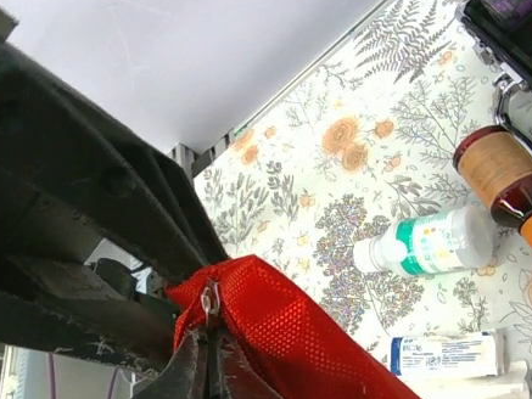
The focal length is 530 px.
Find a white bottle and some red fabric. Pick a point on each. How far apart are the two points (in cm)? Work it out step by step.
White bottle: at (435, 243), depth: about 38.2 cm
Red fabric: at (306, 357), depth: about 12.4 cm
Offset in the image plane: about 14.5 cm
Depth offset = 38.2 - 12.4 = 25.8 cm
Distance = sqrt(offset in the image plane^2 + depth offset^2) = sqrt(14.5^2 + 25.8^2) = 29.6 cm
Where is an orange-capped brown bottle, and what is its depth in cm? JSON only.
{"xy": [499, 170], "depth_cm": 36.1}
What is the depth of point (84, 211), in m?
0.137
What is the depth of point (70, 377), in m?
0.835
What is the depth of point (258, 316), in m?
0.126
